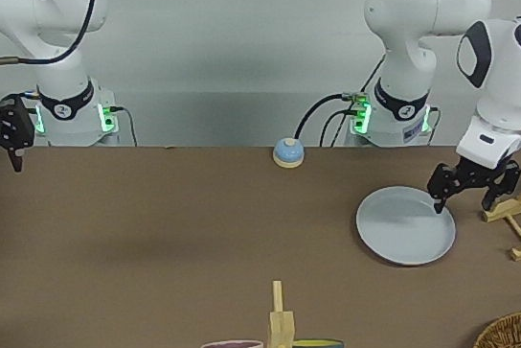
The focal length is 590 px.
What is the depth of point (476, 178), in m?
1.001
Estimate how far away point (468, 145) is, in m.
0.892
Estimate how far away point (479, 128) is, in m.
0.901
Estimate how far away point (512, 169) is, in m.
1.000
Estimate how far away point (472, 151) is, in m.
0.889
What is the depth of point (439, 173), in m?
0.998
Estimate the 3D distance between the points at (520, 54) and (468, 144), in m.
0.143
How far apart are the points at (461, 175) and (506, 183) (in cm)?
11.2
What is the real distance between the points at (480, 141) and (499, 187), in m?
0.186
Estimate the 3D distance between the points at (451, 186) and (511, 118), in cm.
17.5
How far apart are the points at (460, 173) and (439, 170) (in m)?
0.034
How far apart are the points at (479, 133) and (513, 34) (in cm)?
14.8
